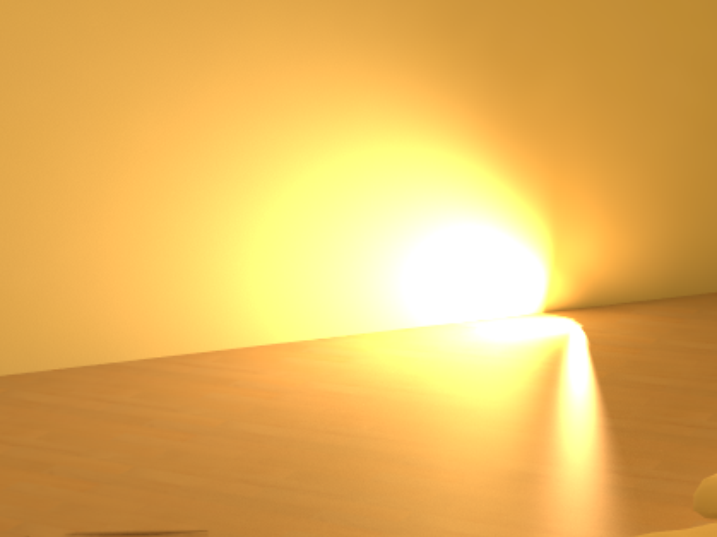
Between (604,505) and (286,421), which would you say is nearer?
(604,505)

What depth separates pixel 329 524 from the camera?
3.38 m

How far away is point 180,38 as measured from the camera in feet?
15.2

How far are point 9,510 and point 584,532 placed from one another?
1343 millimetres

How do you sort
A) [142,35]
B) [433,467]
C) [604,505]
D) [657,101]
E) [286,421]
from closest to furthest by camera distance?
[604,505]
[433,467]
[286,421]
[142,35]
[657,101]

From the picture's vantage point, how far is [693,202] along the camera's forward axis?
516 centimetres

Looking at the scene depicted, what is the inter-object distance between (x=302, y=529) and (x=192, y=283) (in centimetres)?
159

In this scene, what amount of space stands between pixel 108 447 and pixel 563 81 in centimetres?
196

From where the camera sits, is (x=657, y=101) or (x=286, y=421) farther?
(x=657, y=101)

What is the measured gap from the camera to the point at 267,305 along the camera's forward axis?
16.0 ft

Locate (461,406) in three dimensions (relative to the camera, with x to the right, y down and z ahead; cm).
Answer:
(28, 38, 415)

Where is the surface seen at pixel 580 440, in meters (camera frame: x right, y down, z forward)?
(0.56, 0.44, 3.82)

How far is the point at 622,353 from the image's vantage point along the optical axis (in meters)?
4.57

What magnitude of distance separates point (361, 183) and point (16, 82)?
110 centimetres

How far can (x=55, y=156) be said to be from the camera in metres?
4.63

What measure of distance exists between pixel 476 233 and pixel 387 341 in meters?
0.48

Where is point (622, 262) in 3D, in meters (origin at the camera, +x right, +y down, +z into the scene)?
(0.90, -0.02, 5.14)

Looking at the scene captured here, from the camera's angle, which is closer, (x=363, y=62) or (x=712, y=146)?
(x=363, y=62)

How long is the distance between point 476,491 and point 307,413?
790mm

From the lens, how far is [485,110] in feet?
16.1

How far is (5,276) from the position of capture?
184 inches

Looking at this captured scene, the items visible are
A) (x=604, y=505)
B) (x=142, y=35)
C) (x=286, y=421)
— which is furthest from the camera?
(x=142, y=35)

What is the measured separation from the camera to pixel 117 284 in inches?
187
